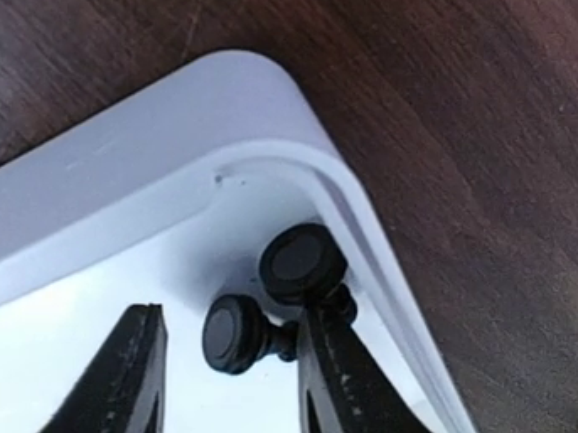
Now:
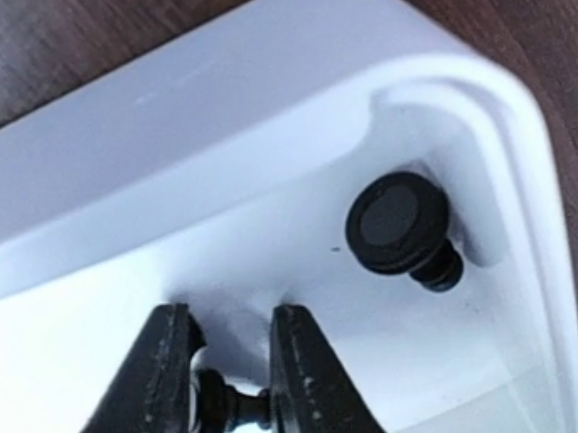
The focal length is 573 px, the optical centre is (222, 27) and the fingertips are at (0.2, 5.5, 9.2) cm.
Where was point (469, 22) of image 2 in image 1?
[355, 84]
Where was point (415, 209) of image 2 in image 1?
[319, 253]
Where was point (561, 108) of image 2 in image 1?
[451, 151]
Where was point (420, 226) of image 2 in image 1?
[322, 267]
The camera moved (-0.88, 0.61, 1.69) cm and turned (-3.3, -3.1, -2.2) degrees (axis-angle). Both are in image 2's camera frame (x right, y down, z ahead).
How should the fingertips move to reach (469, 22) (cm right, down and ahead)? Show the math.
In image 1: (355, 84)
Lens distortion: too large to triangulate
Estimated depth ≈ 8.1 cm
Right of the camera ≈ 3.7 cm
Down from the camera ≈ -0.1 cm
From the fingertips = (right, down, depth) - fingertips = (3.7, -0.1, 8.1) - (0.2, 5.5, 9.2) = (3.5, -5.6, -1.1) cm
Is that point where the fingertips would close? no
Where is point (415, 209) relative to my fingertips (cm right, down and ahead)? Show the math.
In image 1: (319, 253)
Lens distortion: too large to triangulate
Estimated depth ≈ 7.8 cm
Right of the camera ≈ 2.8 cm
Down from the camera ≈ 2.7 cm
From the fingertips = (right, down, depth) - fingertips = (2.8, 2.7, 7.8) - (0.2, 5.5, 9.2) = (2.6, -2.8, -1.4) cm
Is that point where the fingertips would close? no
